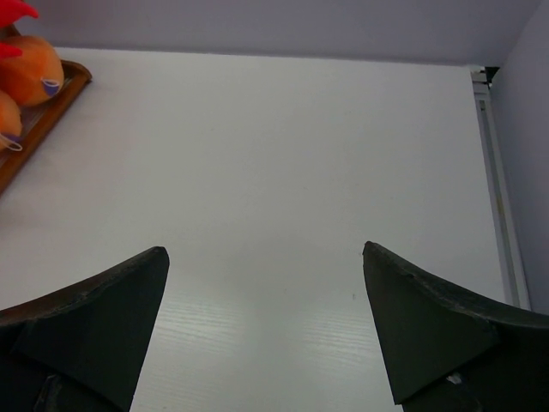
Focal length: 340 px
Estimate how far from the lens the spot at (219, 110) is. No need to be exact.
The camera is 62 centimetres from the spot at (219, 110).
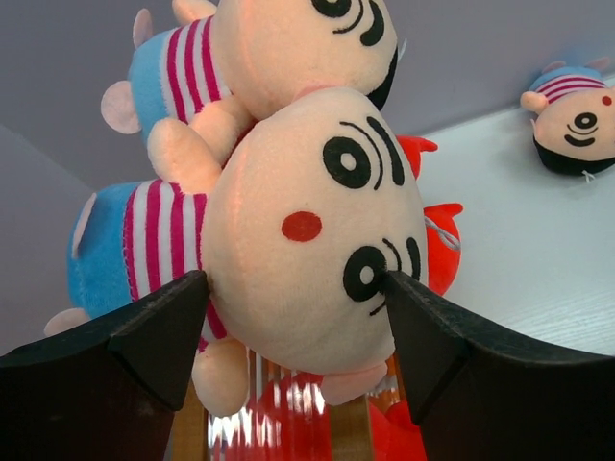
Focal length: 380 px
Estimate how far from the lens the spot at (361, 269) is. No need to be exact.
The camera is 14 centimetres from the spot at (361, 269).
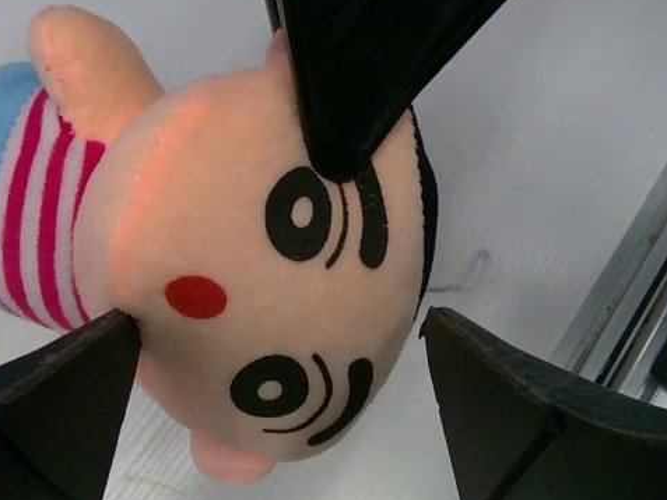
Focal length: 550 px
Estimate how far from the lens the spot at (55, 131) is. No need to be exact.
The camera is 15 centimetres from the spot at (55, 131).
